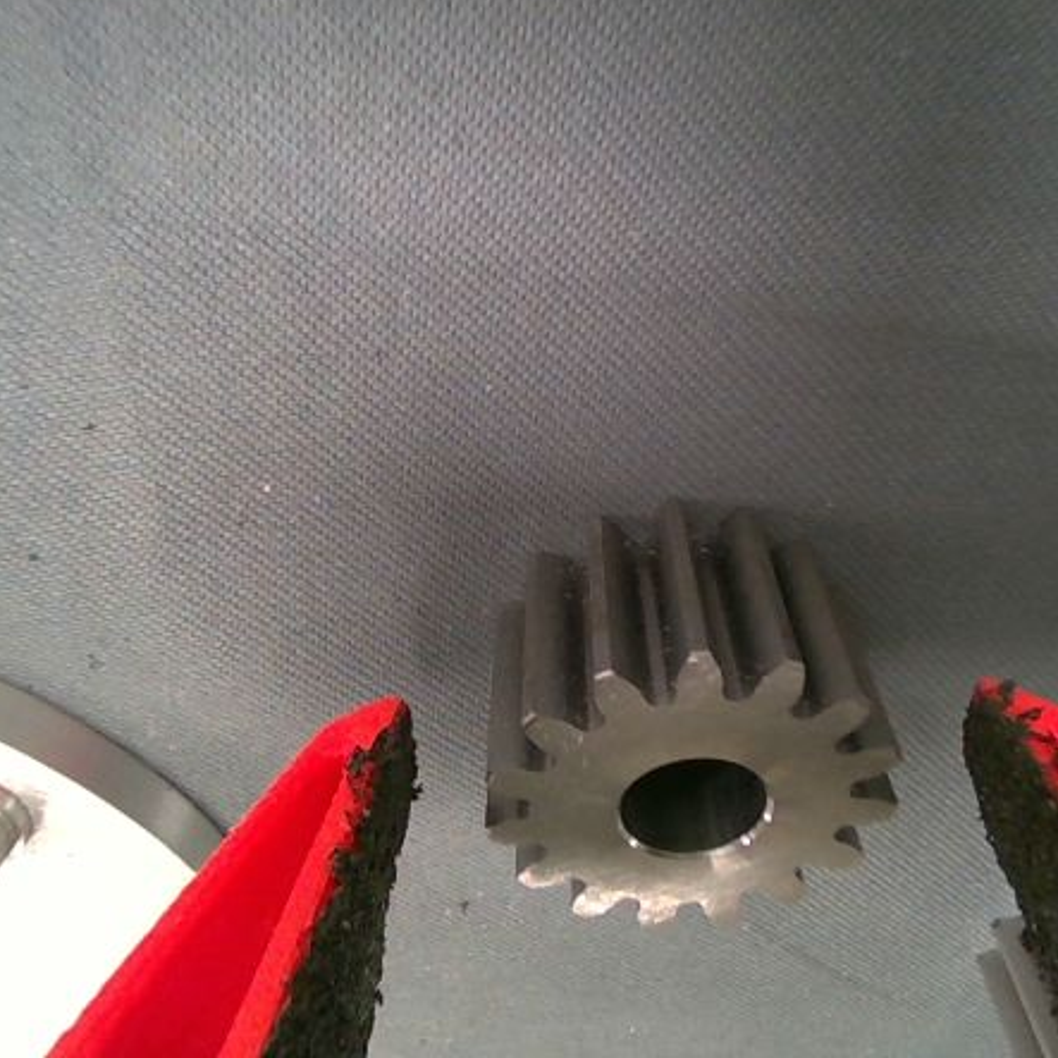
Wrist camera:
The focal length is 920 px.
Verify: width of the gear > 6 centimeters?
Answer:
No.
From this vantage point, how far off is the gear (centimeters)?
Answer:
Around 8.3 centimeters.
